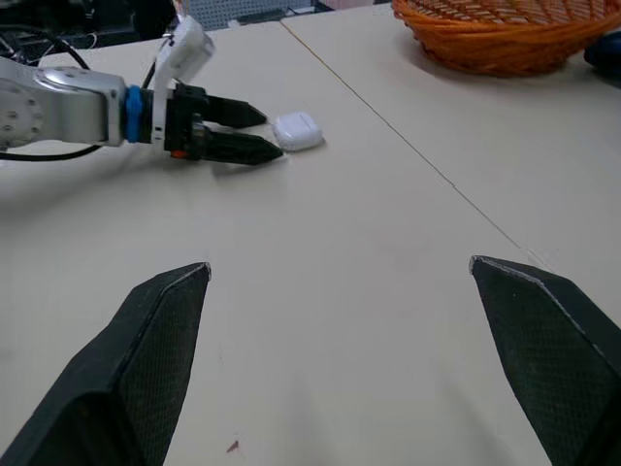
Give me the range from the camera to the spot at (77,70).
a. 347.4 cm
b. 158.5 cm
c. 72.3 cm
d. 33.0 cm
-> d
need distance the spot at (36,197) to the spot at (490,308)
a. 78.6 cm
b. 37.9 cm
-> b
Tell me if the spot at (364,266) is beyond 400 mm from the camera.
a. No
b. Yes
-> a
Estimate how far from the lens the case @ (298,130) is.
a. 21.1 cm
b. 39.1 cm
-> b
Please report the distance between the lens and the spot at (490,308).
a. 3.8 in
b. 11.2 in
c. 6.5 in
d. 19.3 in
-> a
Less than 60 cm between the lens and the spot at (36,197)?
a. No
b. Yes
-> b
